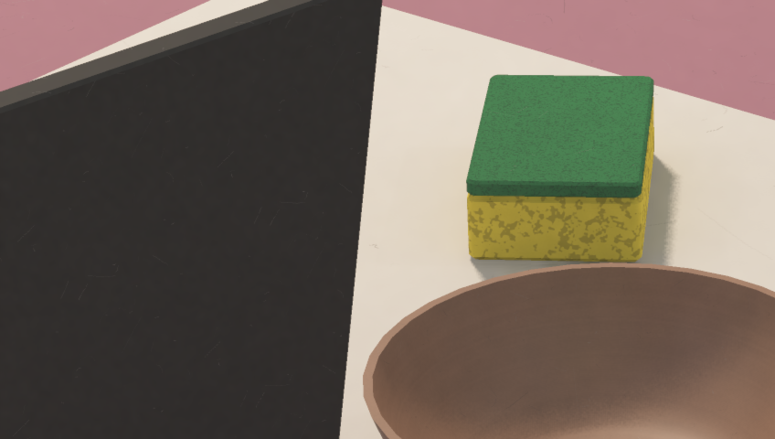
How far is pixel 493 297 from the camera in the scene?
1.046m

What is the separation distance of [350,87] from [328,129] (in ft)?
0.043

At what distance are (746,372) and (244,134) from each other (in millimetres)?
242

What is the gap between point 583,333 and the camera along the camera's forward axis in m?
1.053

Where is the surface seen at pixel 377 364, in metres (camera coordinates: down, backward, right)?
(0.045, -1.001, -0.003)

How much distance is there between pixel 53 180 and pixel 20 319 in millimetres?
41

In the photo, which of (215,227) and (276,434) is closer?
(215,227)

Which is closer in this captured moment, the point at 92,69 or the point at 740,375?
the point at 92,69

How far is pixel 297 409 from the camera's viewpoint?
36.70 inches

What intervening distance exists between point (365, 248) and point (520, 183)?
0.067 meters

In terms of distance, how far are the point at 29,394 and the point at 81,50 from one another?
0.515m

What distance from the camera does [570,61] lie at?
1.319m

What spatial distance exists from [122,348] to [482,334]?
0.202 m

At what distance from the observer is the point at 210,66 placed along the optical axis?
2.742 ft

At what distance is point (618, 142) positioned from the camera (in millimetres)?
1171

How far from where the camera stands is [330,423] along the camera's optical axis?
946 mm

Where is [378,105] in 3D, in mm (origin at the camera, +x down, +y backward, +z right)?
(-45, -1288, -3)

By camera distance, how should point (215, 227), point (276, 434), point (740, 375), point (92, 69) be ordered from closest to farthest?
point (92, 69) < point (215, 227) < point (276, 434) < point (740, 375)

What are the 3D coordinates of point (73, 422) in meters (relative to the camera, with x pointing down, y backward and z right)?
(0.054, -0.871, -0.084)

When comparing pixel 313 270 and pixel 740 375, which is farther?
pixel 740 375

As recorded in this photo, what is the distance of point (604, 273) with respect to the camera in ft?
3.453

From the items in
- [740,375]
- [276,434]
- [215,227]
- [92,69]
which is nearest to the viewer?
[92,69]

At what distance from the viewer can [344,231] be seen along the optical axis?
0.905m
